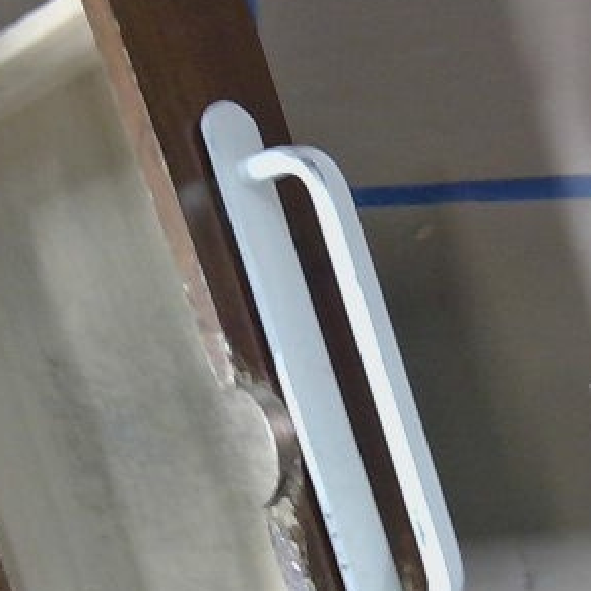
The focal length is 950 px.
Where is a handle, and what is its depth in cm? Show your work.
Location: (248, 167)
Opposite edges: (288, 399), (400, 364)
Size in the image = sqrt((400 - 288)**2 + (399 - 364)**2) = 117 px
Physical size ~ 3.8 cm
Distance from the camera = focal length * physical size / size in the image = 950 * 3.8 / 117 = 30.9 cm
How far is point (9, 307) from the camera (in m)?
0.43
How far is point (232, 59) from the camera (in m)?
0.32
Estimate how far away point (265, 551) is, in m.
0.39
